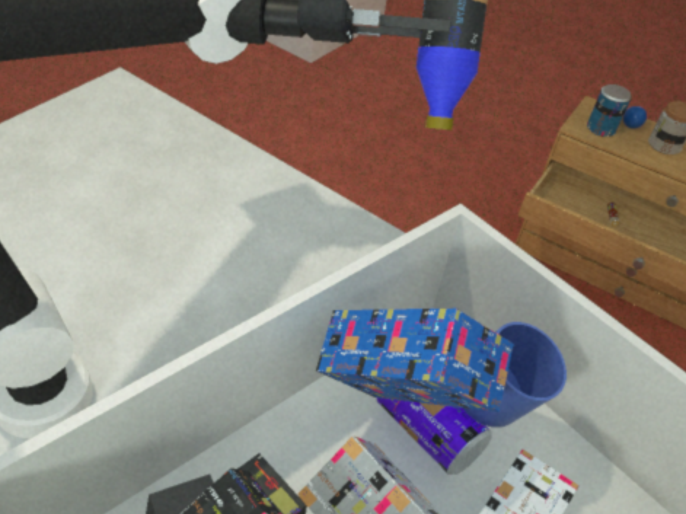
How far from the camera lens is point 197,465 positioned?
760mm

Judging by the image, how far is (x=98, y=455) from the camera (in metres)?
0.64

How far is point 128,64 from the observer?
2.63m

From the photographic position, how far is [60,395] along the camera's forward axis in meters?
0.77

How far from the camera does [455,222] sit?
844mm

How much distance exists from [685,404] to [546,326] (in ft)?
0.53

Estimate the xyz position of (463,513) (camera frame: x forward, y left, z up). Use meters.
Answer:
(0.755, -0.128, -0.272)

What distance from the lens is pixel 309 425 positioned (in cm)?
81.0

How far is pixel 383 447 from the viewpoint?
0.80 m

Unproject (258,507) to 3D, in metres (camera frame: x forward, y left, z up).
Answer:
(0.564, 0.068, -0.201)

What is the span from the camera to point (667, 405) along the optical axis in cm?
72.4

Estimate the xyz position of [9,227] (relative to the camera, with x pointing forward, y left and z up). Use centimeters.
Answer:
(98.6, 46.8, 4.1)

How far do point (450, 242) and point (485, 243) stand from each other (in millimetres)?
53

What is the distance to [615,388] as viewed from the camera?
0.77m
